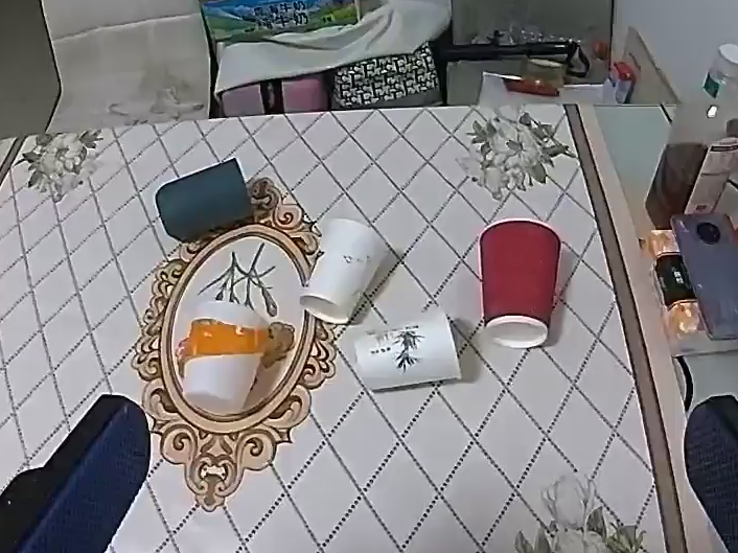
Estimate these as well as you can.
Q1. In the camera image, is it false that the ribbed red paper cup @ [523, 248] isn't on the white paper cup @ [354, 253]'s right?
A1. yes

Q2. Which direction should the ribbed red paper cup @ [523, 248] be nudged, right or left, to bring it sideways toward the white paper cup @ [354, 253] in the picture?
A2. left

